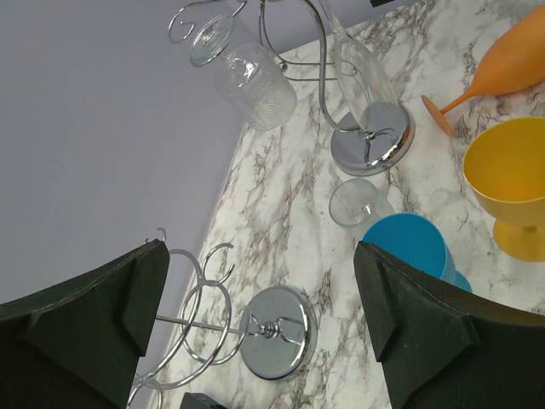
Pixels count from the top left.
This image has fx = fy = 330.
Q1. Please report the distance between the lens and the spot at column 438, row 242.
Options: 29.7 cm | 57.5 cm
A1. 29.7 cm

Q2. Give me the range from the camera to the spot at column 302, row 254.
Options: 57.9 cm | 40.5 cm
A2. 57.9 cm

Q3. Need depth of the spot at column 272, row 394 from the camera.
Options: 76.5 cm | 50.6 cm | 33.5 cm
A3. 50.6 cm

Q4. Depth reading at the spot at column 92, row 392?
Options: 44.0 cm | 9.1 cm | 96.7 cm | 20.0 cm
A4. 9.1 cm

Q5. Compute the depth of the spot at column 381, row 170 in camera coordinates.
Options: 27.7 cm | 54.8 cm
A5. 54.8 cm

